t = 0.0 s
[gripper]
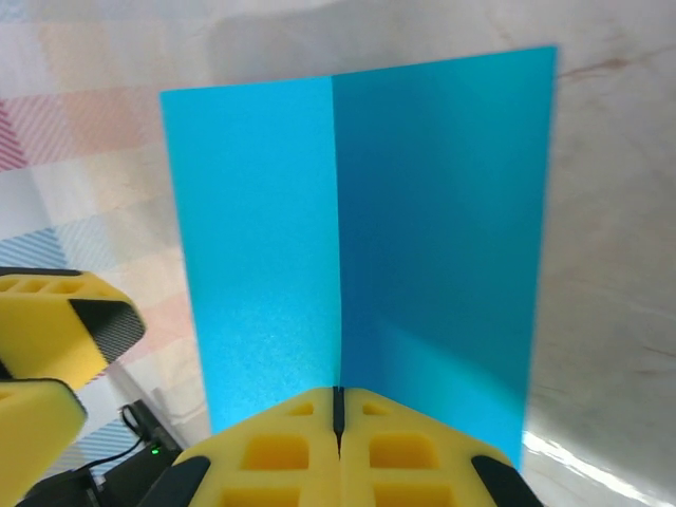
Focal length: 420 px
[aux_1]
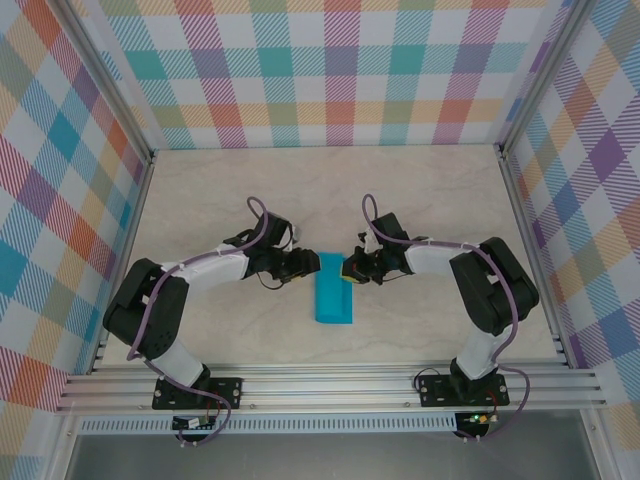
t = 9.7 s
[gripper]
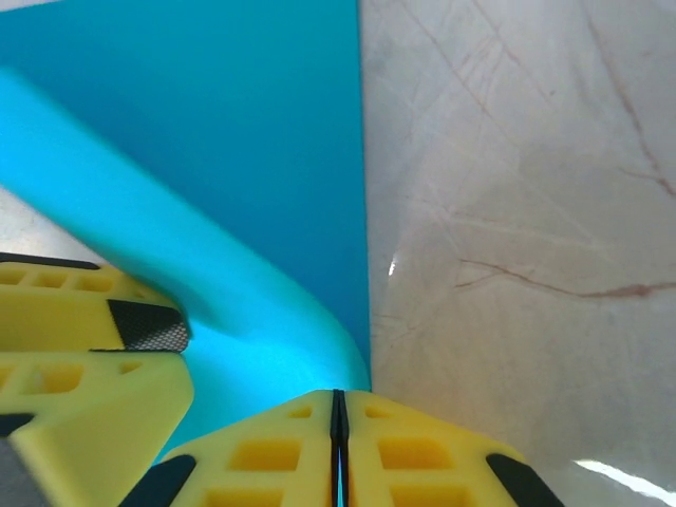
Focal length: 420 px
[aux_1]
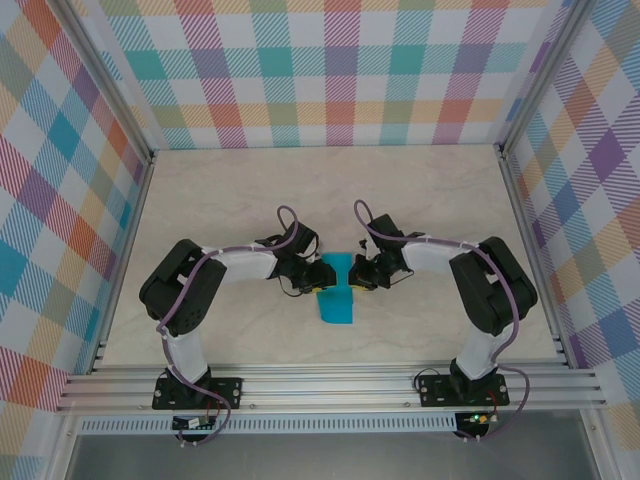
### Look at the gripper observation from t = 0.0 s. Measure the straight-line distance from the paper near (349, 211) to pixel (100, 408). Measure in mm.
768

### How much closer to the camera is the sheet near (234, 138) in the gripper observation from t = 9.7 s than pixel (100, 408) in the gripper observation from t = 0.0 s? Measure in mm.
616

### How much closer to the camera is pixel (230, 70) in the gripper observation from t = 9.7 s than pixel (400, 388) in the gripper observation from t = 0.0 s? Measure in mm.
28

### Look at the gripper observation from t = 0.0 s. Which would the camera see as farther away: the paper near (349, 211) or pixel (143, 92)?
pixel (143, 92)

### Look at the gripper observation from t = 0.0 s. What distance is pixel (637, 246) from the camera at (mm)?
63

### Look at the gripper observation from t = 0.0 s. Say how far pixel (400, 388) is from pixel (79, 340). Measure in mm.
118

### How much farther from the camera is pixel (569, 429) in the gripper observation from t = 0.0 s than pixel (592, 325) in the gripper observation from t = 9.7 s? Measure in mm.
22

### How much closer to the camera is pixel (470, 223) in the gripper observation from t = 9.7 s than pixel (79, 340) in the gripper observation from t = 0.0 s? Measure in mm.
84

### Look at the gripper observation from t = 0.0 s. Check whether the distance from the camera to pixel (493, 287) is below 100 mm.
Yes.

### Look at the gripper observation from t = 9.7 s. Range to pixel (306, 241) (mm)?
83

